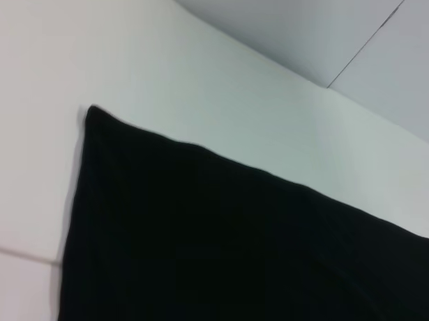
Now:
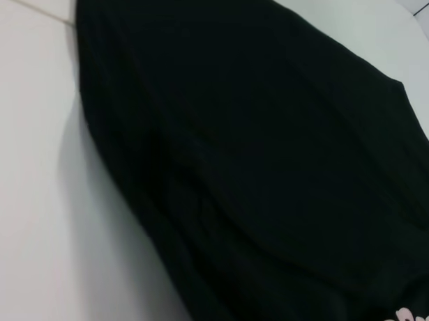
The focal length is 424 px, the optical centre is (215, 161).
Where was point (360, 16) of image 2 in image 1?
[382, 167]
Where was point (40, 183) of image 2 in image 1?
out of view
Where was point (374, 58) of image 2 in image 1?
[402, 212]
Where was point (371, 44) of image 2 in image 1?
[397, 197]
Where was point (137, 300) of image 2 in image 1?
out of view
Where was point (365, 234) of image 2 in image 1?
out of view
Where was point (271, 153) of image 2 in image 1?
out of view
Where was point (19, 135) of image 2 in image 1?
out of view
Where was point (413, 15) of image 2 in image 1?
out of view
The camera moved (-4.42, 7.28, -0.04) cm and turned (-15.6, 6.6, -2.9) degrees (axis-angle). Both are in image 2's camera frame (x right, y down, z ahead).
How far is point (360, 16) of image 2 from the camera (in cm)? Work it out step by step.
Match in image 1: (382, 167)
Lens distortion: small
Without the rotation = (382, 167) rotated by (15.6, -6.6, 2.9) degrees = (334, 58)
Shift in y = 58 - 16 = 42 px
Pixels from centre = 58 - 161 = -103 px
Depth = (focal length × move down - pixels from centre × move ahead) / shift = (424 × 7.28 - (-103) × (-0.04)) / 42 = (3086.72 - 4.12) / 42 = 3082.6 / 42 = 73.4 cm
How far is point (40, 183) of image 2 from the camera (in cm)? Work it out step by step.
Match in image 1: out of view, so can't triangulate
Estimated depth ≈ 21.0 cm
